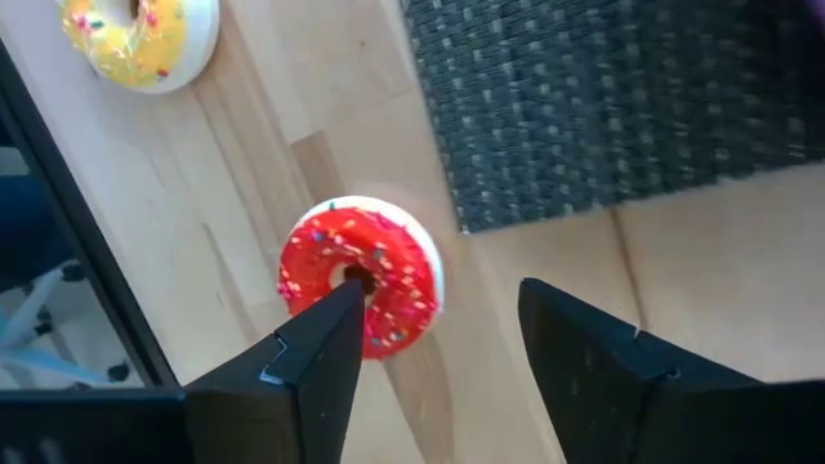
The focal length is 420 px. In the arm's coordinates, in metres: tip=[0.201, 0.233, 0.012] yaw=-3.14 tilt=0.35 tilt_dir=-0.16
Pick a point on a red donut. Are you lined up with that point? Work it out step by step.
Red donut: at (401, 286)
Spot straight below the gripper: (473, 266)
Error right in the image: about -0.017 m
Error up in the image: about -0.002 m
Image right, in the arm's axes = (cos(yaw), sin(yaw)) = (cos(-3.14), sin(-3.14)) = (-1.000, -0.002)
Image up, in the arm's axes = (-sin(yaw), cos(yaw)) = (0.002, -1.000)
Move = error right * image right + error up * image up = -0.017 * (-1.000, -0.002) + (-0.002) * (0.002, -1.000) = (0.017, 0.002) m
Target = tip + move = (0.201, 0.233) + (0.017, 0.002) = (0.218, 0.235) m
Length of the move = sqrt(0.017^2 + 0.002^2) = 0.017 m
Lined up (within 0.02 m)? 0.017 < 0.02, so yes
